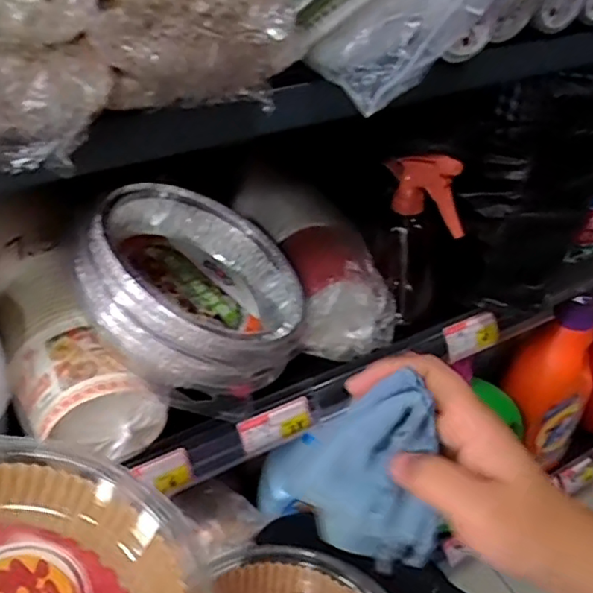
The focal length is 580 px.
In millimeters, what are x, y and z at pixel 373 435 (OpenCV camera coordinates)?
(39, 70, 297)

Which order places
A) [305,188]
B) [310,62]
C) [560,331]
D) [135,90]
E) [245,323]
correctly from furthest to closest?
[560,331], [305,188], [245,323], [310,62], [135,90]

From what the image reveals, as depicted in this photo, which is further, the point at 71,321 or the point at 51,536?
the point at 71,321

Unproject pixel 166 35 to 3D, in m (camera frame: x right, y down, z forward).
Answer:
(-0.068, -0.137, 0.306)

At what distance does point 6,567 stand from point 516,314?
21.19 inches

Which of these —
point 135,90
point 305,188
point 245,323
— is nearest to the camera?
point 135,90

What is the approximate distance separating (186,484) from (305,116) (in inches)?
13.19

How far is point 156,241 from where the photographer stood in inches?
20.49

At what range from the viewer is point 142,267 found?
491 millimetres

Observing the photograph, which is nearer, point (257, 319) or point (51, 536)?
point (51, 536)

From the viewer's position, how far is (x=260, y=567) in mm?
458

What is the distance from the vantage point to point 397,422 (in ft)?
0.948

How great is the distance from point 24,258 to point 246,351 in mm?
250

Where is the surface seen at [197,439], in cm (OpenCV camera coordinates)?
(-8.8, 12.8, 52.2)

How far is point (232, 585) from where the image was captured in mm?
457

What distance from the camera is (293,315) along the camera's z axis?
0.505 meters

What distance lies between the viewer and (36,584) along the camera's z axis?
0.331 m

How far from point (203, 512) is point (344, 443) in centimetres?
40.9

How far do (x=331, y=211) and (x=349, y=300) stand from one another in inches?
4.97

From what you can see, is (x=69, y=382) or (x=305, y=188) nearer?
(x=69, y=382)

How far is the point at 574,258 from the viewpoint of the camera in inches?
27.18

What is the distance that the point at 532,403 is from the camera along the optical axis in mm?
873

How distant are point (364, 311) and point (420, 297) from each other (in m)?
0.113
